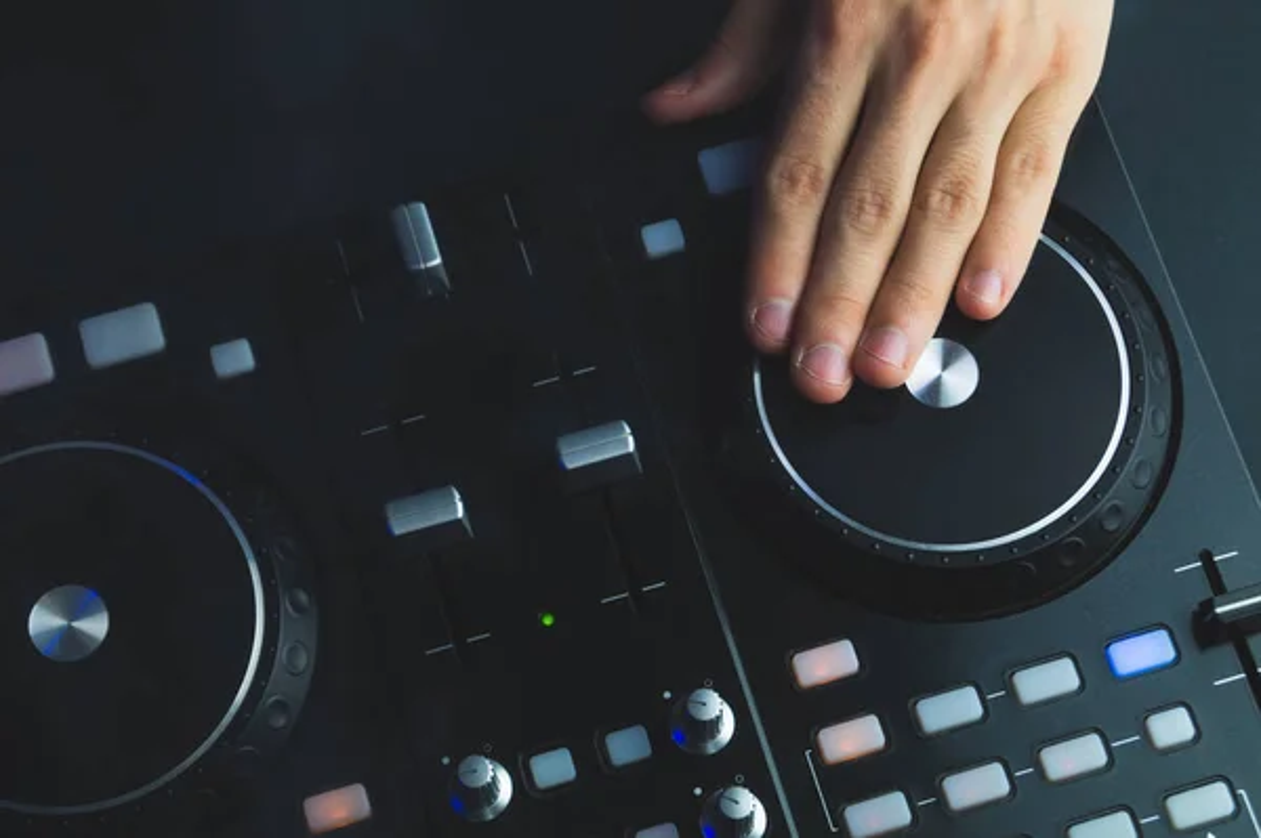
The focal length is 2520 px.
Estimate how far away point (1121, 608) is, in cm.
75.3
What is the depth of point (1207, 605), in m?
0.748
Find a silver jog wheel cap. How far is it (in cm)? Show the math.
Position in the image: (68, 624)
Endpoints: (34, 645), (104, 601)
Apparent span = √((104 − 34)² + (645 − 601)²) = 83 px
True span ≈ 2.4 cm
Distance = focal length × true span / apparent span = 2520 × 2.4 / 83 = 72.9 cm
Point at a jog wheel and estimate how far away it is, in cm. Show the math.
Position in the image: (988, 444)
Endpoints: (799, 553), (1165, 339)
Apparent span = √((1165 − 799)² + (553 − 339)²) = 424 px
True span ≈ 12.7 cm
Distance = focal length × true span / apparent span = 2520 × 12.7 / 424 = 75.5 cm
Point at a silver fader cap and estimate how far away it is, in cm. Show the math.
Position in the image: (421, 248)
Endpoints: (404, 204), (438, 295)
Apparent span = √((438 − 404)² + (295 − 204)²) = 97 px
True span ≈ 3.0 cm
Distance = focal length × true span / apparent span = 2520 × 3.0 / 97 = 77.9 cm
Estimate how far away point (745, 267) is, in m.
0.789
